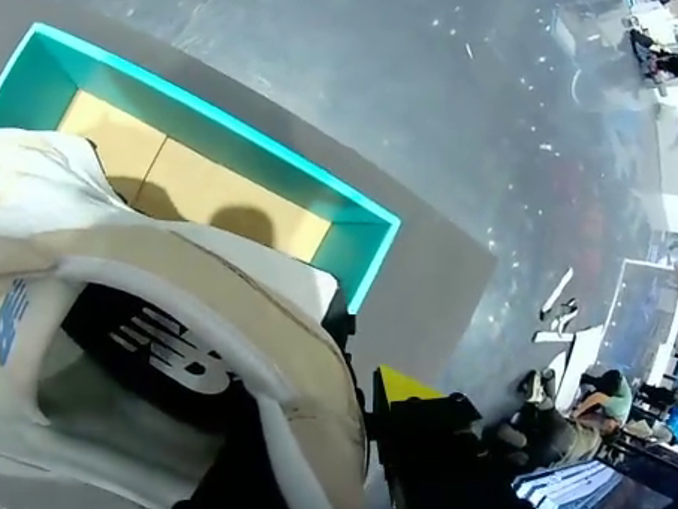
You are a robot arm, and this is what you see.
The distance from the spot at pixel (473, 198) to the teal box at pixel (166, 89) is 1569 millimeters.
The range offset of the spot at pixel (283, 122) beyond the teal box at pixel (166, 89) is 166 millimeters.
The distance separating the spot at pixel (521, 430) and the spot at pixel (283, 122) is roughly 2483 millimeters.
